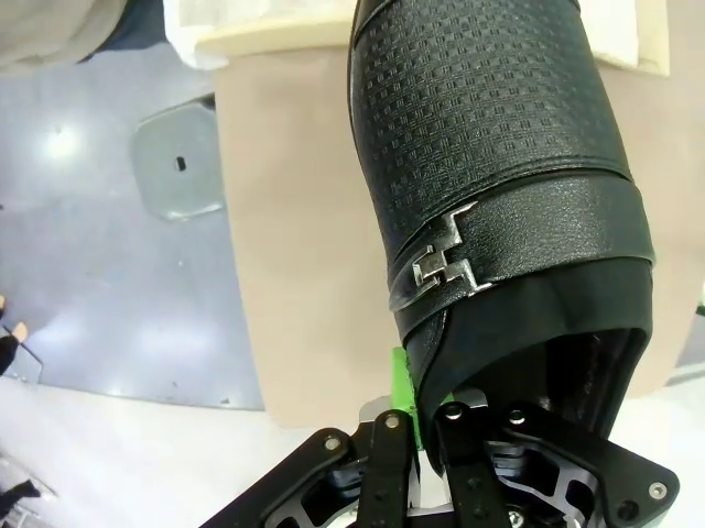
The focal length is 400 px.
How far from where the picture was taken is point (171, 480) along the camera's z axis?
6.445 feet

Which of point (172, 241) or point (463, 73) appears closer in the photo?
point (463, 73)

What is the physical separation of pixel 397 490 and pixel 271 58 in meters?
0.345

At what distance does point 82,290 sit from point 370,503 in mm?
1821

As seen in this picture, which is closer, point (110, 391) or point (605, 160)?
point (605, 160)

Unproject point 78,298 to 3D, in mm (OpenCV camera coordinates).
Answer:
(-1218, 125, 1477)

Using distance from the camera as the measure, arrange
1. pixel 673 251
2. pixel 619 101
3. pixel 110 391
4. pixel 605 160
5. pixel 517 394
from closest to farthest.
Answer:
pixel 605 160 → pixel 517 394 → pixel 619 101 → pixel 673 251 → pixel 110 391

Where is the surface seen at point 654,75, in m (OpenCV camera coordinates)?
(0.320, -0.208, 0.301)

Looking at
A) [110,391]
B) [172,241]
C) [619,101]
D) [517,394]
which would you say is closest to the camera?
[517,394]

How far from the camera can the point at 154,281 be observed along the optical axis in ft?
4.667

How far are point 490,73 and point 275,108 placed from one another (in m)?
0.276

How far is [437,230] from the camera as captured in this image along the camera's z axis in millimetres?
108

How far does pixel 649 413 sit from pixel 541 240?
1.987 metres

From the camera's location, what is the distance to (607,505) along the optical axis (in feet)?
0.203

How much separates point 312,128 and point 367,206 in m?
0.089

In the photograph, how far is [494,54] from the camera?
0.099 meters

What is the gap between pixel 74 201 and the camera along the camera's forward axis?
129.1 centimetres

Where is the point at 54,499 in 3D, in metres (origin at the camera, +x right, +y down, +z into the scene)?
(-2.609, 2.002, 2.338)

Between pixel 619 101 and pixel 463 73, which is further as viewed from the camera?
pixel 619 101

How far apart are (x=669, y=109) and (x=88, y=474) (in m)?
3.194

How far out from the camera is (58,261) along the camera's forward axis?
1.405 m

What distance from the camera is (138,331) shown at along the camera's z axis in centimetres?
153.1

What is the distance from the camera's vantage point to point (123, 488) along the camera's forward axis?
6.785ft
